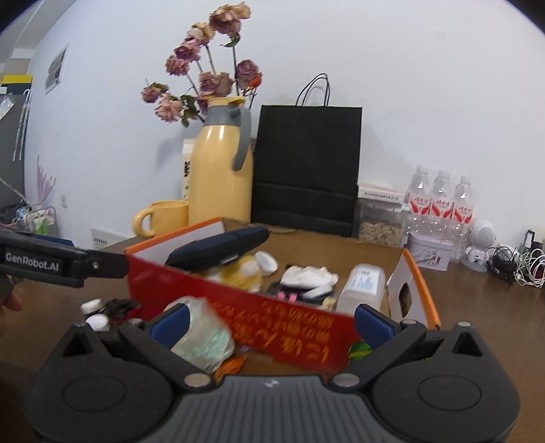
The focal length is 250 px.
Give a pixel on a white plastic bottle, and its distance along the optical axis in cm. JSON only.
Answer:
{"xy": [362, 288], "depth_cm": 23.1}

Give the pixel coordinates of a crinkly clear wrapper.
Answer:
(204, 332)

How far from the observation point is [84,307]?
9.31 inches

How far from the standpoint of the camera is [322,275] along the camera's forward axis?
0.341 m

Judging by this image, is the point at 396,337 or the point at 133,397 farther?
the point at 396,337

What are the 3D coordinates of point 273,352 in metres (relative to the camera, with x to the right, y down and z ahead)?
(0.000, 0.098, 0.219)

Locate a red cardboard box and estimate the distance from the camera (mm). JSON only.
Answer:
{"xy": [272, 317], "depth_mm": 204}

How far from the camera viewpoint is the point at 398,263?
0.366 meters

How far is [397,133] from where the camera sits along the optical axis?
1.834ft

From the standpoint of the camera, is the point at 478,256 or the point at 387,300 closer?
the point at 387,300

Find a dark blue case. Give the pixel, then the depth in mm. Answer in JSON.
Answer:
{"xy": [218, 252], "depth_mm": 263}

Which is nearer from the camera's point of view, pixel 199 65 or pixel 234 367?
pixel 234 367

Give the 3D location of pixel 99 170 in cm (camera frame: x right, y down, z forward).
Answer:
(-84.3, -36.4, 97.8)

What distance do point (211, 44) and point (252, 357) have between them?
91.8 centimetres

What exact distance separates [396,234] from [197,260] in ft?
1.409

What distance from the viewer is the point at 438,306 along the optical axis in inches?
13.09

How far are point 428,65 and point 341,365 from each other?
2.456 feet

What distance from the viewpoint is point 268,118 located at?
1.858ft

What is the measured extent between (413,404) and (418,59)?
2.570ft

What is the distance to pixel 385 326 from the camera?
9.8 cm

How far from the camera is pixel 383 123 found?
0.564 metres
